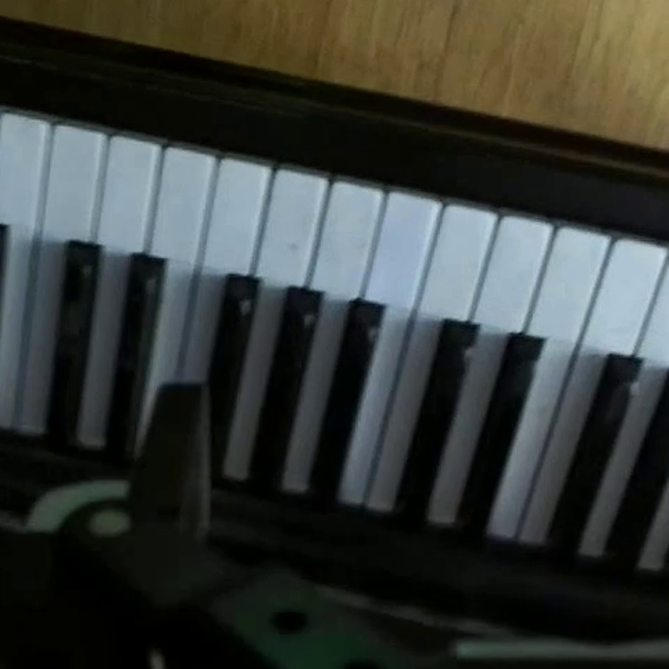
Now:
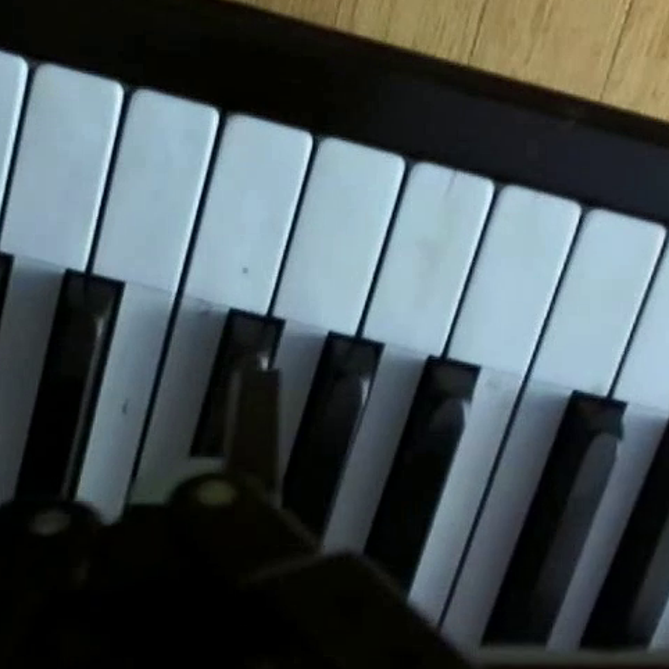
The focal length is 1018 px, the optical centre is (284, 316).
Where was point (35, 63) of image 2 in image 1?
[499, 216]
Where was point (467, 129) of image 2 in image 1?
out of view
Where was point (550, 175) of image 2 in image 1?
out of view
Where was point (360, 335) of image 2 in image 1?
out of view
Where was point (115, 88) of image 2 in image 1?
[547, 229]
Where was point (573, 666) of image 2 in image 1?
on the gripper
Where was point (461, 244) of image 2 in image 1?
out of view
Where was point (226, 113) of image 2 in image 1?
[612, 239]
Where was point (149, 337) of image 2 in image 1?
[560, 369]
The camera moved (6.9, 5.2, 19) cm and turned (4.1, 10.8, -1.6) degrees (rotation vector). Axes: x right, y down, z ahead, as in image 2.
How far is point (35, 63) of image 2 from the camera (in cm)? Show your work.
In image 1: (499, 216)
Lens distortion: small
With the camera's turn undone = (499, 216) rotated by (-4.1, -10.8, 1.6) degrees = (305, 294)
Shift in x = 305 - 35 = 270 px
Pixels from centre = 305 - 284 = 21 px
Depth = (focal length × move right - pixels from centre × move ahead) / shift = (1018 × 6.9 - 21 × 19) / 270 = (7024.2 - 399) / 270 = 6625.2 / 270 = 24.5 cm
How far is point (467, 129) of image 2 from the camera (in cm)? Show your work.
In image 1: out of view, so can't triangulate
Depth by eye ≈ 26.2 cm
